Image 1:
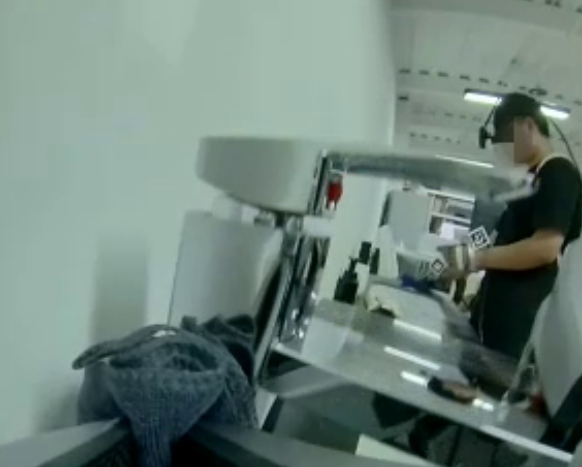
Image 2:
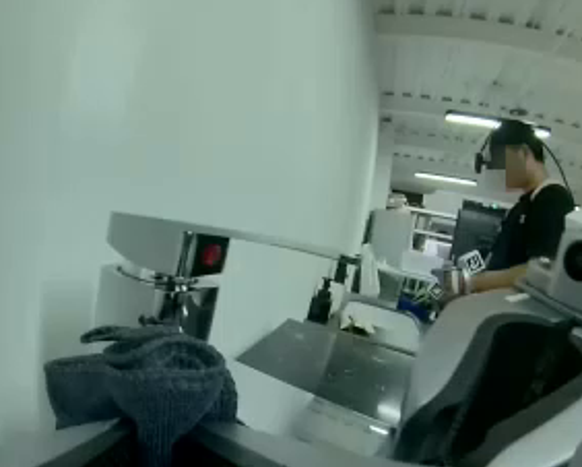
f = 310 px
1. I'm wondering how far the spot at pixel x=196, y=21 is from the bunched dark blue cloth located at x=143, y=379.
Best guess: 27.2 centimetres.
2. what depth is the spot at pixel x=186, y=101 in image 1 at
I'd estimate 16.0 centimetres.
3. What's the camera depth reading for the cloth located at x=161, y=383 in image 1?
I'd estimate 8.3 centimetres.
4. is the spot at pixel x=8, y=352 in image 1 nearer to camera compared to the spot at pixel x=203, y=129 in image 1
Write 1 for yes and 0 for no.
1
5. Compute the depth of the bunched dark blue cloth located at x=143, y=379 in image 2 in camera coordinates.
8.2 centimetres.
